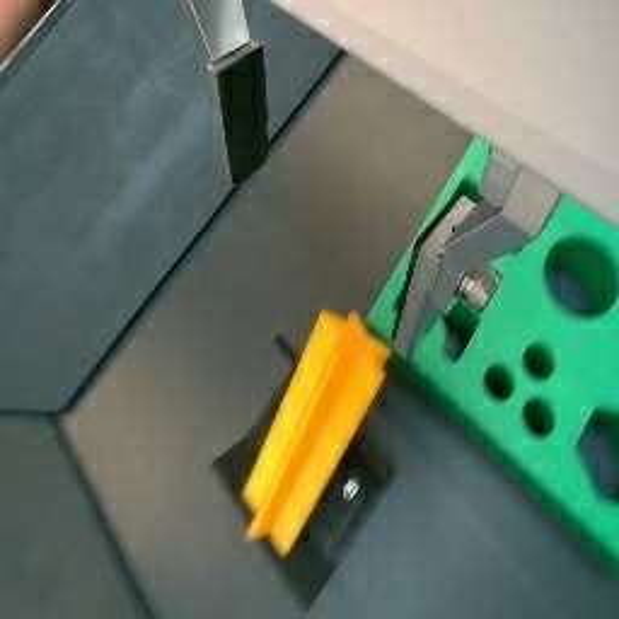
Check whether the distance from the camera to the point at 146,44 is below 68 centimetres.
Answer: Yes.
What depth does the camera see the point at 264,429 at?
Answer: About 36 centimetres.
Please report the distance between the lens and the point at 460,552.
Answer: About 31 centimetres.
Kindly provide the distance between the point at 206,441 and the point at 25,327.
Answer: About 21 centimetres.
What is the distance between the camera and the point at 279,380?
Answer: About 38 centimetres.
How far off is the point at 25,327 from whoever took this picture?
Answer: About 39 centimetres.
